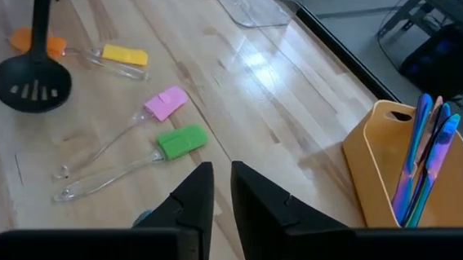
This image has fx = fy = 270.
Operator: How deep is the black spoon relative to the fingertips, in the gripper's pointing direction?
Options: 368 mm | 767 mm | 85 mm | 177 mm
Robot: 177 mm
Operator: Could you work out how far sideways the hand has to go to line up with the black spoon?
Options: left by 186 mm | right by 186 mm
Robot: left by 186 mm
